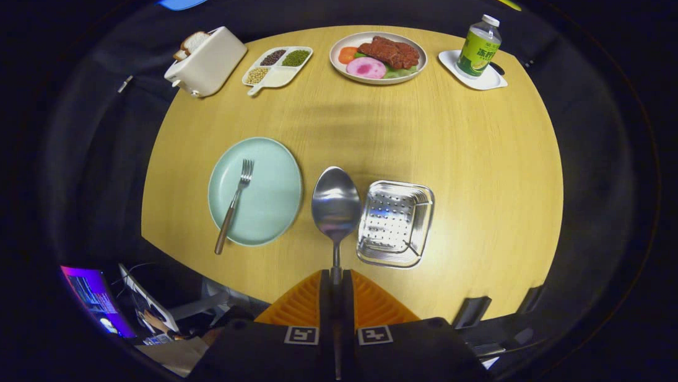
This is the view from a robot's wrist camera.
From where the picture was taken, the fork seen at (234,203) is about 13.4in away.
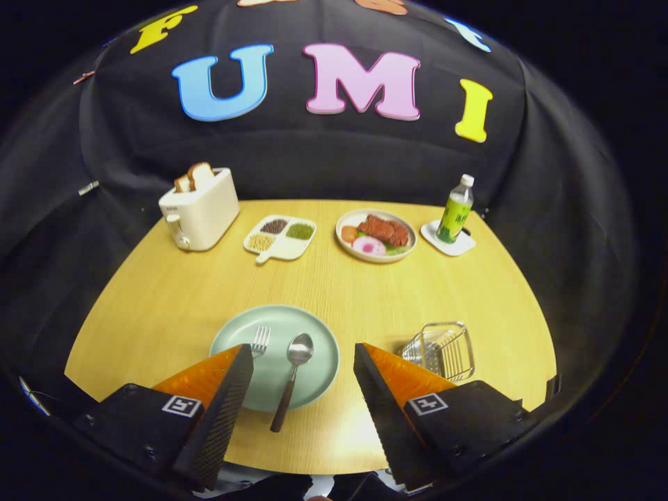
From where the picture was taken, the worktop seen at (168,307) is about 13.9in away.
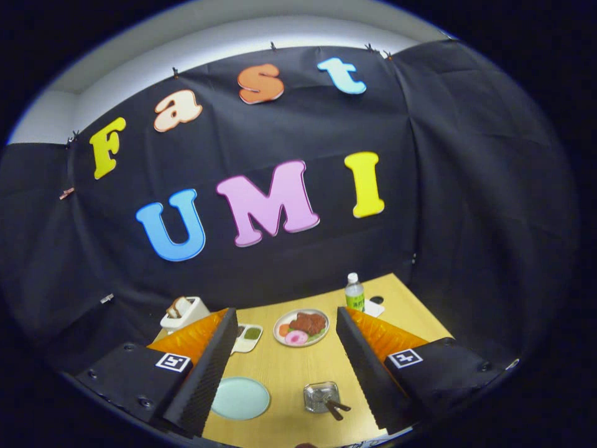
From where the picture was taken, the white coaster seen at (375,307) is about 23.9in away.
